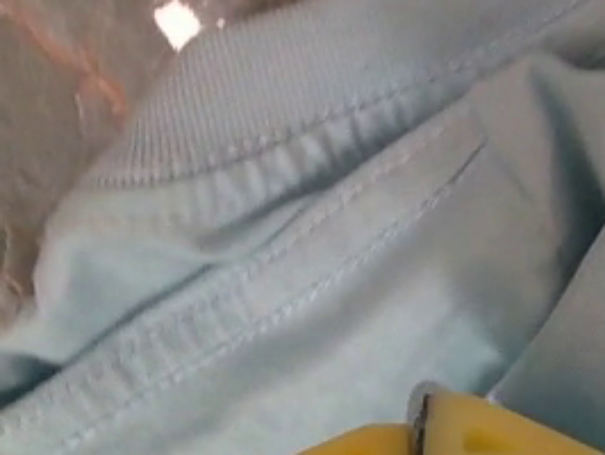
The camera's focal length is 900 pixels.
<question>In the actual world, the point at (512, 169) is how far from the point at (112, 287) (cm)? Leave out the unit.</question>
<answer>5.9</answer>
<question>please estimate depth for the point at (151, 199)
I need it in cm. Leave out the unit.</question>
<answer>12.6</answer>
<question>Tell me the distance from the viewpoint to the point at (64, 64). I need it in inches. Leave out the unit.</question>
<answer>5.8</answer>
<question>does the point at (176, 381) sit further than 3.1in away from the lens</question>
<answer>yes</answer>
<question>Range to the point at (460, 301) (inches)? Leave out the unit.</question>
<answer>4.8</answer>
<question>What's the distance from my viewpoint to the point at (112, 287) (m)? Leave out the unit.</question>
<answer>0.133</answer>
